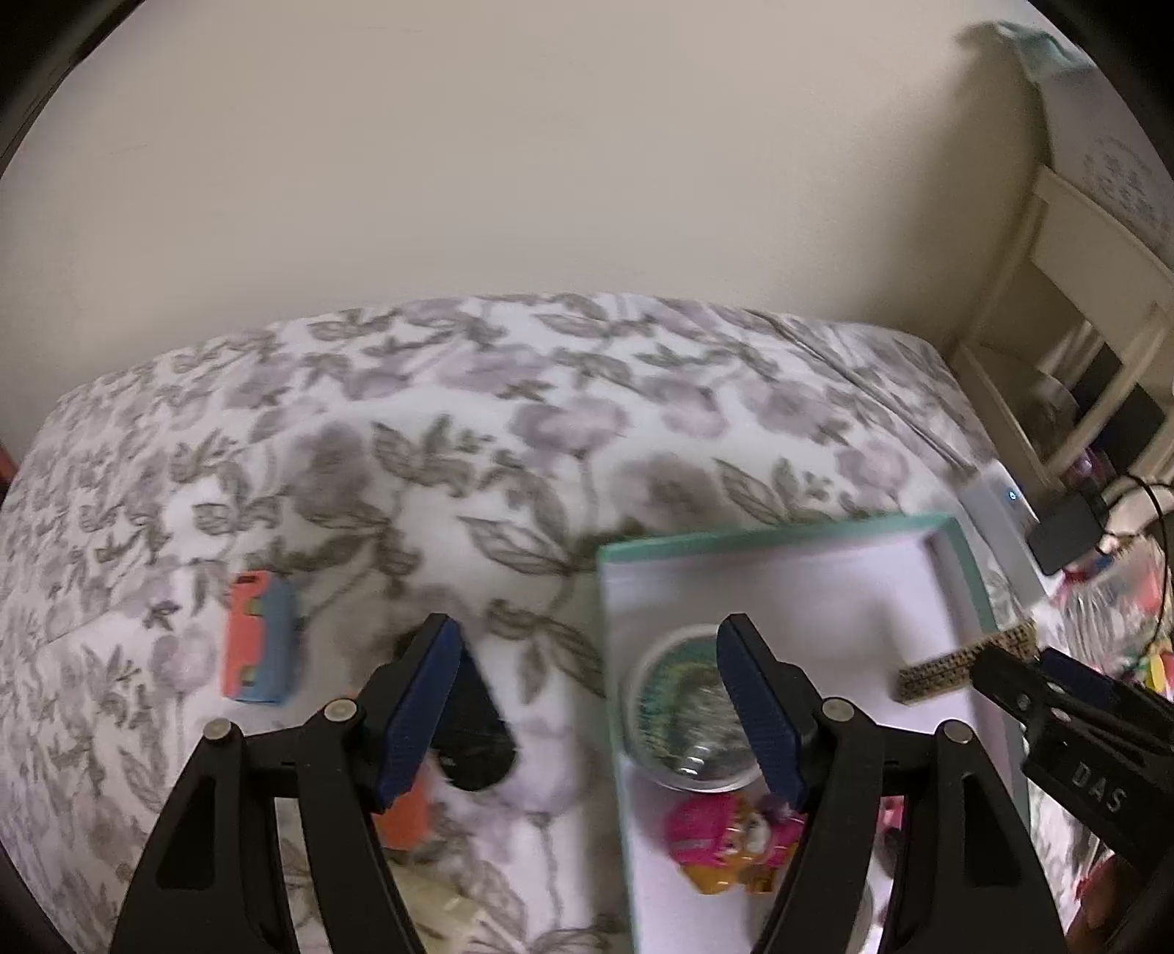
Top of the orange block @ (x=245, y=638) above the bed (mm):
19
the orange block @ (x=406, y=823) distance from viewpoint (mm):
139
